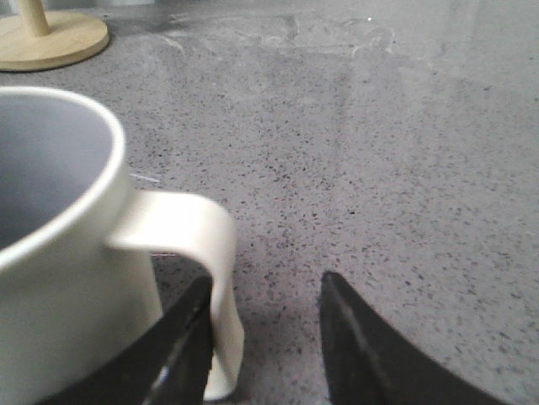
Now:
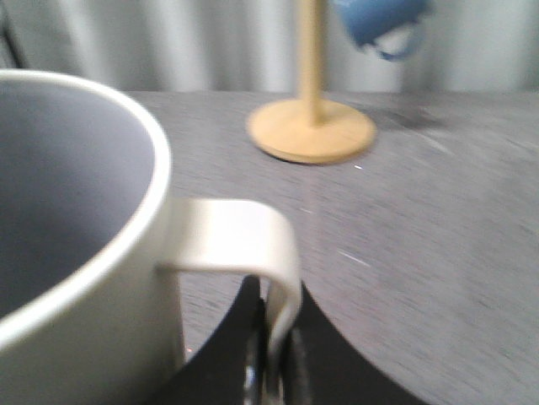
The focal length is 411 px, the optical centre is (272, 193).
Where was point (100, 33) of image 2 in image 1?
out of view
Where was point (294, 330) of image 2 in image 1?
on the gripper
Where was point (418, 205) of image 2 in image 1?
[133, 91]
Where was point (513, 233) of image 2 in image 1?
[212, 100]
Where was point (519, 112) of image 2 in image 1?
[257, 11]
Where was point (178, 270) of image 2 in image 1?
moved
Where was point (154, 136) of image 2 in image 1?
moved
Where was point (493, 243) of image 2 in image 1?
[192, 110]
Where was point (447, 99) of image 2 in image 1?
[198, 7]
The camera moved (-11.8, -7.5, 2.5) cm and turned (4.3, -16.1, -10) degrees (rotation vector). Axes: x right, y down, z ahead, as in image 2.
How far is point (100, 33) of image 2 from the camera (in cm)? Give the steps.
Match in image 1: out of view, so can't triangulate
Depth by eye ≈ 53.1 cm
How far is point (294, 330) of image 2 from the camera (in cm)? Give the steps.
Match in image 1: it moves with the camera, so can't triangulate
Depth by eye ≈ 8.4 cm
